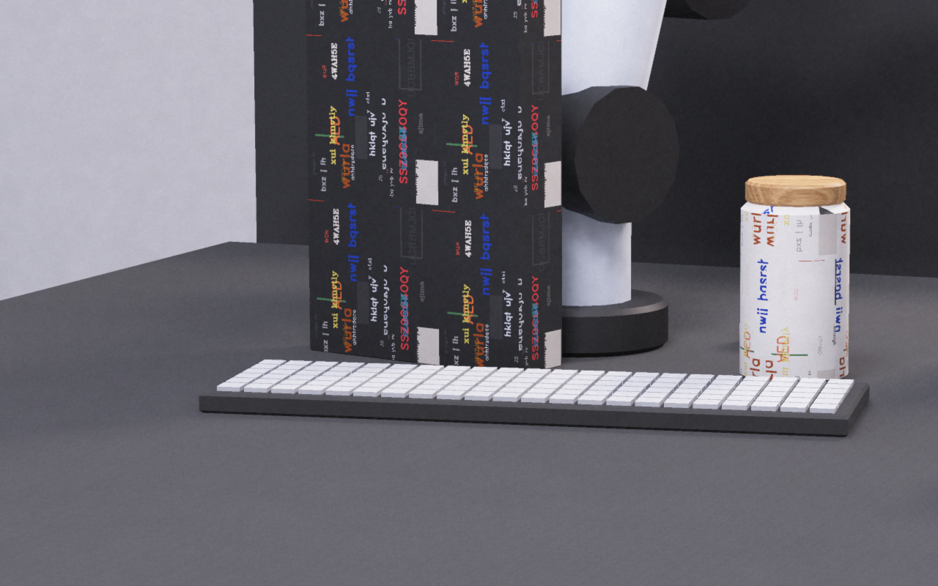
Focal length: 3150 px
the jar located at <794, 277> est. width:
0.08m
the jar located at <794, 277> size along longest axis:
0.14m
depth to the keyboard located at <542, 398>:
2.06m
